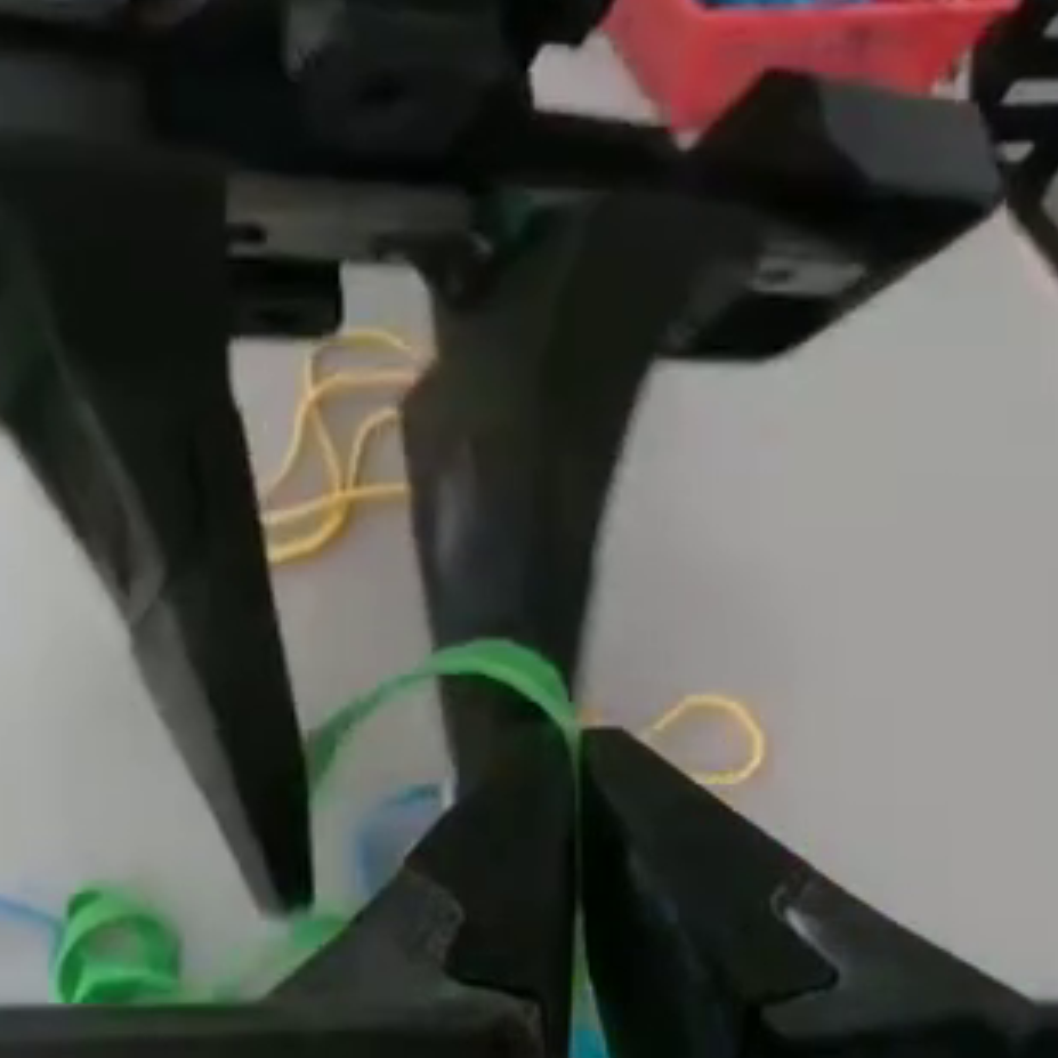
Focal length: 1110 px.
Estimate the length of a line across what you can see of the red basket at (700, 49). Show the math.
Real size ≈ 14.5 cm
Edges: (618, 46), (970, 46)
Size in the image = 970 - 618 = 352 px
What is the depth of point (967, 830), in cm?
30.1
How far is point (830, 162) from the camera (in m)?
0.139
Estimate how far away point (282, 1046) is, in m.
0.035
